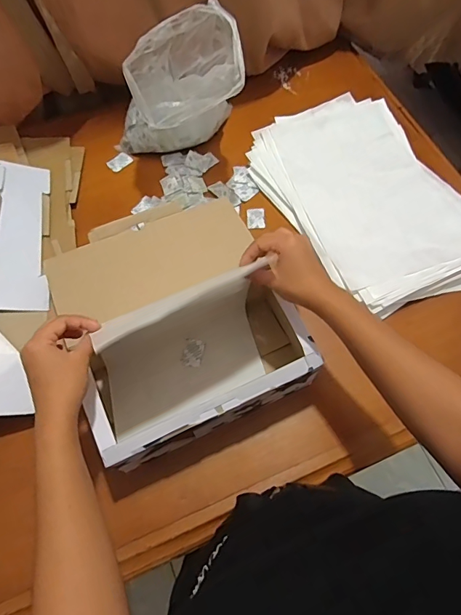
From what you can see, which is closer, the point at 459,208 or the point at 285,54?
the point at 459,208

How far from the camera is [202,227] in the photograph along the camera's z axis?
0.615m

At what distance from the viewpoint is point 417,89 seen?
1847mm

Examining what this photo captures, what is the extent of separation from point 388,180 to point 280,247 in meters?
0.357

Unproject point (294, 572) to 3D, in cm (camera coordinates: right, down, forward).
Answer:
(6.4, 26.8, 42.8)

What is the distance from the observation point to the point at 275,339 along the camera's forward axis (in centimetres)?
61.9

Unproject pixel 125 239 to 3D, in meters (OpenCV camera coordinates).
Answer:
(-0.152, -0.098, 0.612)

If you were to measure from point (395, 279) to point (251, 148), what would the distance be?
0.340m

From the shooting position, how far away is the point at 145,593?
50.9 cm

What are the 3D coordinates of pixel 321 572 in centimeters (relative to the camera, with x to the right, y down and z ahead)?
(9.1, 26.7, 42.7)

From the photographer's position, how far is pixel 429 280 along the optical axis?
636 mm

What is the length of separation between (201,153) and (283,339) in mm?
395

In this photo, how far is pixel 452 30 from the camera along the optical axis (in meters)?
0.902

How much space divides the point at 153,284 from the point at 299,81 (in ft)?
1.827

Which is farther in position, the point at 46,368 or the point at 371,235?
the point at 371,235

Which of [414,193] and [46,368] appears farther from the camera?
[414,193]

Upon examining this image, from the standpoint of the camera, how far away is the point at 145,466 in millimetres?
550

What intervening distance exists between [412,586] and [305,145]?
2.106 feet

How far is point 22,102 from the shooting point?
747 millimetres

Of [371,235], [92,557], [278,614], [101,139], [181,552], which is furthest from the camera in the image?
[101,139]

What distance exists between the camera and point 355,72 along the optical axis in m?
0.854

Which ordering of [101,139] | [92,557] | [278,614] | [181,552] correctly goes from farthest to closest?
[101,139] > [181,552] > [278,614] > [92,557]

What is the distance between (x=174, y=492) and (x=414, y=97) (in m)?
1.988
